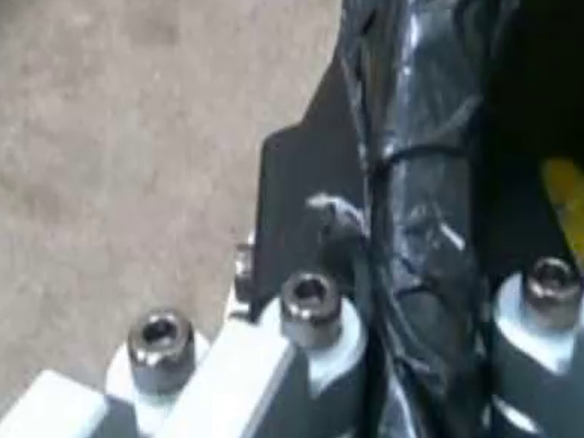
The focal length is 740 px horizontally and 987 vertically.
Q1. Say how far the surface at x=2, y=211 is from the surface at x=250, y=107.
A1. roughly 20.2 cm

Q2. Where along the depth axis is the surface at x=178, y=226, counting from the camera?
A2. roughly 54.1 cm

Q3. Give the depth of the surface at x=235, y=157 relative to the camera.
A3. roughly 57.3 cm

